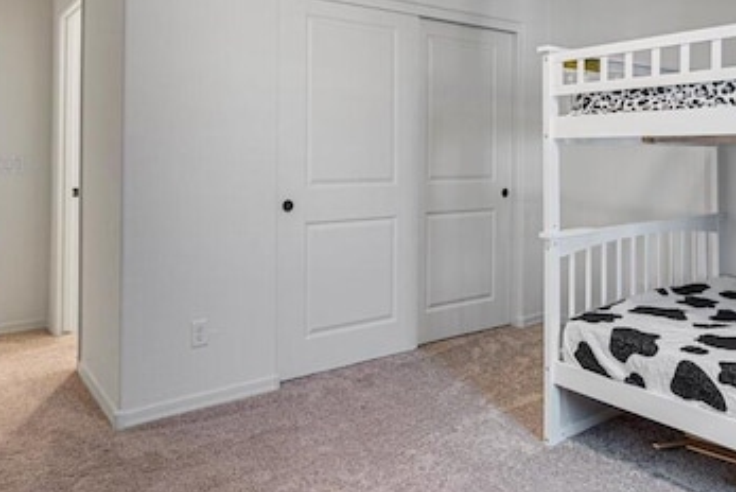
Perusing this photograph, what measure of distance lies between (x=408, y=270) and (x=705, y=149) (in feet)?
5.65

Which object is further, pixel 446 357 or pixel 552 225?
pixel 446 357

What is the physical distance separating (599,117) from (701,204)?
140cm

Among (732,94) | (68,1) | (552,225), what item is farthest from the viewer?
(68,1)

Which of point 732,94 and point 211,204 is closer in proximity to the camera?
point 732,94

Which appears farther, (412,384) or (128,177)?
(412,384)

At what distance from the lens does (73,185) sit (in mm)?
4050

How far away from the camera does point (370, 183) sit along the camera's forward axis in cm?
344

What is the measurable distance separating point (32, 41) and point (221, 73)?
1919 mm

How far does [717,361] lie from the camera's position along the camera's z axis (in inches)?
78.8

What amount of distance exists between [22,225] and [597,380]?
11.6 feet

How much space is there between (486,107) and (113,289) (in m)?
2.33

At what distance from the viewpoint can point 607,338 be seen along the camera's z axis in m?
2.33

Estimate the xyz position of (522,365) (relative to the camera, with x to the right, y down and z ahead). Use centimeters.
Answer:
(82, 61, 341)

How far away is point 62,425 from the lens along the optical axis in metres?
2.87

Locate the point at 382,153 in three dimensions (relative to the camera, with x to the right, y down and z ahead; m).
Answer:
(0.09, -0.51, 3.47)

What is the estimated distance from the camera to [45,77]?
13.5ft

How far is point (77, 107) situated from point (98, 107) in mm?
1115

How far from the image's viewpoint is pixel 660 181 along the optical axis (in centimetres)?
350

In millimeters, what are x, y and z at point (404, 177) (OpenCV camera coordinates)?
(207, -391, 3552)

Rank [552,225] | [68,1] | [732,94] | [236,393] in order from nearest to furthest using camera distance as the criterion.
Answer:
1. [732,94]
2. [552,225]
3. [236,393]
4. [68,1]

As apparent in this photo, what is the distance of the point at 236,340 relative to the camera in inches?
120

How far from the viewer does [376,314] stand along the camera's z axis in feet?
11.7
